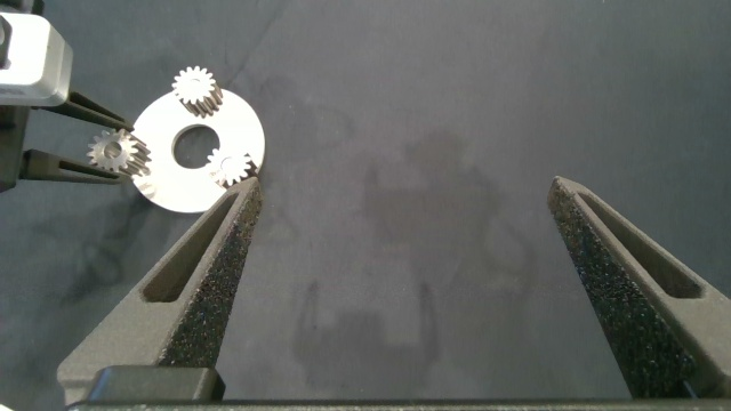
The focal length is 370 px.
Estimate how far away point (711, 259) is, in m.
0.374
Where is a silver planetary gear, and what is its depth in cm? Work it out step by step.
Position in the image: (230, 167)
Edges: (226, 182), (230, 155)
Size in pixels = √((230 − 226)² + (182 − 155)²) = 27 px
Actual size ≈ 2.8 cm
Depth = focal length × actual size / size in pixels = 370 × 2.8 / 27 = 38.4 cm
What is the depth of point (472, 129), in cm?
40.0
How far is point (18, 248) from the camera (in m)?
0.353
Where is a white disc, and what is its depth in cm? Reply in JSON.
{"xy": [181, 188], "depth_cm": 36.9}
